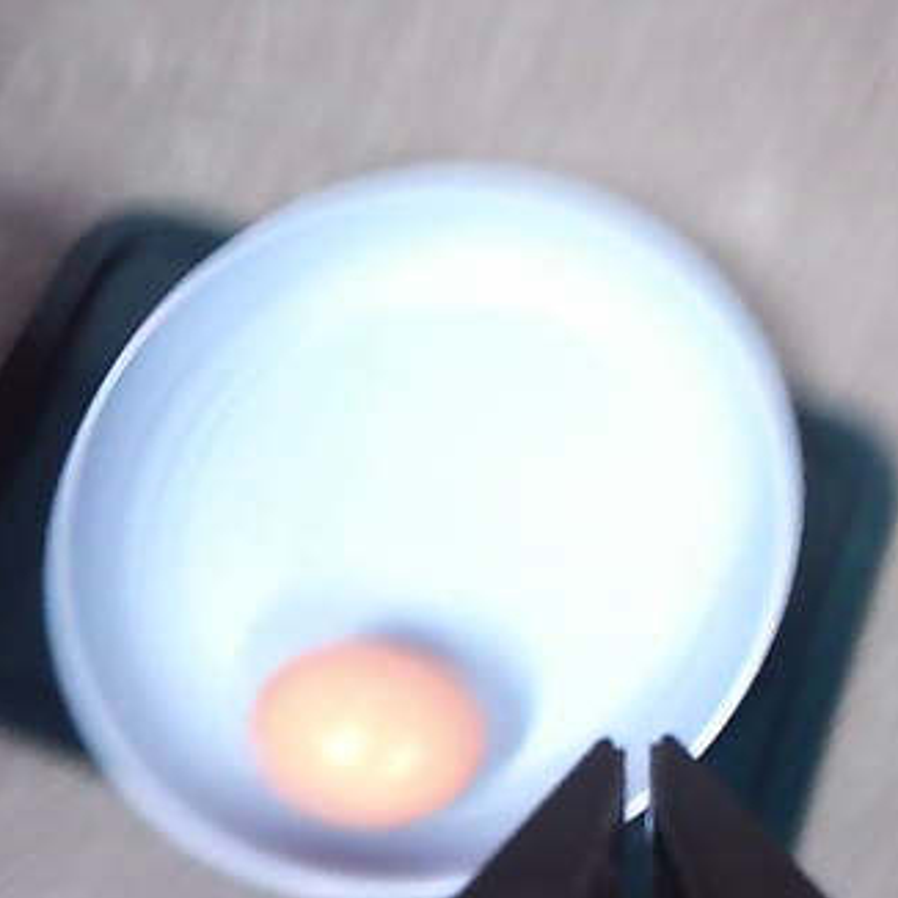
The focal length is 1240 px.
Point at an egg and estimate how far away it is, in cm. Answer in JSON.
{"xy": [367, 728], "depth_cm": 30.4}
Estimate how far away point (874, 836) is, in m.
0.328
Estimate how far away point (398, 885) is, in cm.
30.4
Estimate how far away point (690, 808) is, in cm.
10.5
